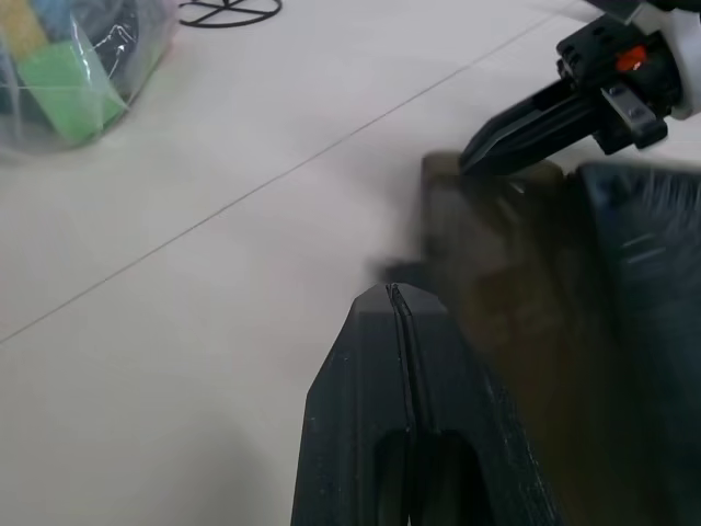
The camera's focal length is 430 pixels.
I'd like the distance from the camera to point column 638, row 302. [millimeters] Maybe 169 mm.
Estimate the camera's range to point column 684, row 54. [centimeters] Close to 18.5 cm.
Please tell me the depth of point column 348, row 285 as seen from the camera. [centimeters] It's 20.6 cm away.
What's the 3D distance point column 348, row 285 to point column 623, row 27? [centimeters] About 17.5 cm.
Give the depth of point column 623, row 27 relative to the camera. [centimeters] It's about 19.8 cm away.
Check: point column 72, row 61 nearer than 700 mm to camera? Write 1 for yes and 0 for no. 1
